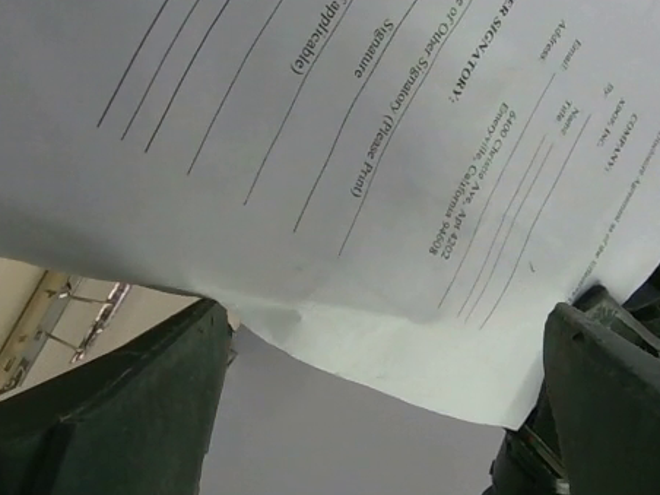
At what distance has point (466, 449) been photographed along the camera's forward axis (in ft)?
2.552

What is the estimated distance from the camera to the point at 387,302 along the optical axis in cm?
17.2

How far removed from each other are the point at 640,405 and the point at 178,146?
3.93 inches

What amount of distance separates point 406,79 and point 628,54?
83 millimetres

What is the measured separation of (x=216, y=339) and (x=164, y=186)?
0.118 feet

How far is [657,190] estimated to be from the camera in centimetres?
21.2

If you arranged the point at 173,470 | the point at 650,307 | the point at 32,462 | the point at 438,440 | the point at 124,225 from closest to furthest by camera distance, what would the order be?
the point at 32,462, the point at 173,470, the point at 124,225, the point at 650,307, the point at 438,440

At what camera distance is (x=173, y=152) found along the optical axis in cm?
13.5

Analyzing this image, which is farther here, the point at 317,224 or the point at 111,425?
the point at 317,224

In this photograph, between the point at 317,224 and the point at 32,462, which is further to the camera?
the point at 317,224

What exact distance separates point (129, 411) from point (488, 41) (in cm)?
12.5

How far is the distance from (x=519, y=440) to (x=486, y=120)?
0.619 ft

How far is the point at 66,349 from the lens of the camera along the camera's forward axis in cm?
34.5

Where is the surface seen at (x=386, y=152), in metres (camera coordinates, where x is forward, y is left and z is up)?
(0.157, -0.014, 0.024)

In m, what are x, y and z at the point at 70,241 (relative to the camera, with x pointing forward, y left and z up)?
(0.136, 0.054, 0.001)

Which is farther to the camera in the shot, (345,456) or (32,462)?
(345,456)

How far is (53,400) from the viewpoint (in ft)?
0.296

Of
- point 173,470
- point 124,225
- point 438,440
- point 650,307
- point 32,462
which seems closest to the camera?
point 32,462

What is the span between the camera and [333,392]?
81.8cm

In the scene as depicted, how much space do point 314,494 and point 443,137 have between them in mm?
760

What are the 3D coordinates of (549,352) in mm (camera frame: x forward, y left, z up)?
(139, -49, -24)

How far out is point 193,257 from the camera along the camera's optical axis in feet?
0.476

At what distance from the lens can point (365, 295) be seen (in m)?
0.167
